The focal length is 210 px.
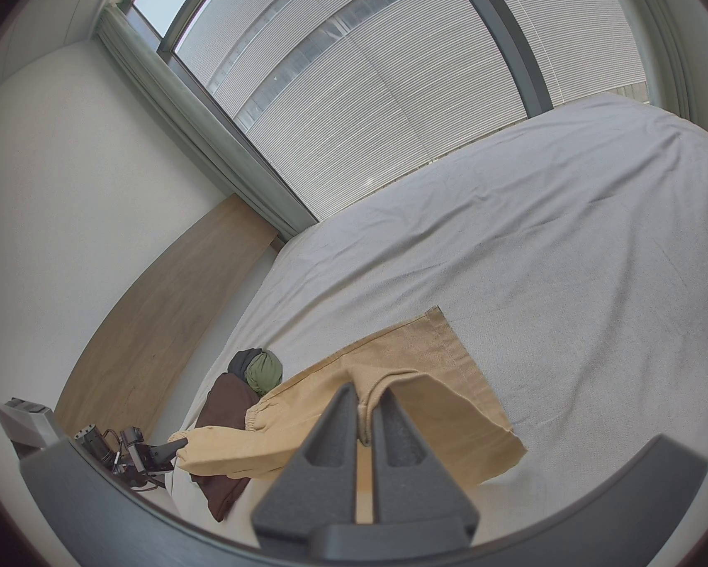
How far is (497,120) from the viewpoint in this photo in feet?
2.357

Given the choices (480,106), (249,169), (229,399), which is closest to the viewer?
(229,399)

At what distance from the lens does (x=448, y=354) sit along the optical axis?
28.5cm

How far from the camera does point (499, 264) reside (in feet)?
1.051

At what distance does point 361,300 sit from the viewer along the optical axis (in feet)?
1.628

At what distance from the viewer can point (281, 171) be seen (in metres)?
1.159

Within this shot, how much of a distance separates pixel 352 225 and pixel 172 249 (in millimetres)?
872

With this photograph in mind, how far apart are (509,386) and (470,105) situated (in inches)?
43.95

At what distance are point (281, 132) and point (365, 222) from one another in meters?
0.765

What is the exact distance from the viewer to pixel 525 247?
30.2 centimetres

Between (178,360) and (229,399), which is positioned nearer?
(229,399)

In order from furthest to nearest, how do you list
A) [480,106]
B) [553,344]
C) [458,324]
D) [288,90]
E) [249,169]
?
[249,169]
[288,90]
[480,106]
[458,324]
[553,344]

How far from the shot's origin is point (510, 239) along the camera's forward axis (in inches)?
13.10

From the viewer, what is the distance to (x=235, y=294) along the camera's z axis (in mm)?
1083

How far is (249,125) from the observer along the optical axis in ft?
3.243

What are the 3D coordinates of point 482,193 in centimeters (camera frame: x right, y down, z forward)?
(33.0, -22.7, 47.0)

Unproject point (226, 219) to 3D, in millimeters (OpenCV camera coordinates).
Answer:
(-743, -358, 1112)

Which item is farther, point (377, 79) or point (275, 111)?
point (275, 111)

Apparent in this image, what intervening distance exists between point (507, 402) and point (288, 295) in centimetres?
72.3

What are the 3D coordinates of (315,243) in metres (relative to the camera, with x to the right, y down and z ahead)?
(-0.180, -0.184, 0.993)

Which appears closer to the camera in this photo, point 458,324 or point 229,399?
point 458,324

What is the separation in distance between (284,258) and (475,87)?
128.9 centimetres

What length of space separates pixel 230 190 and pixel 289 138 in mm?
491
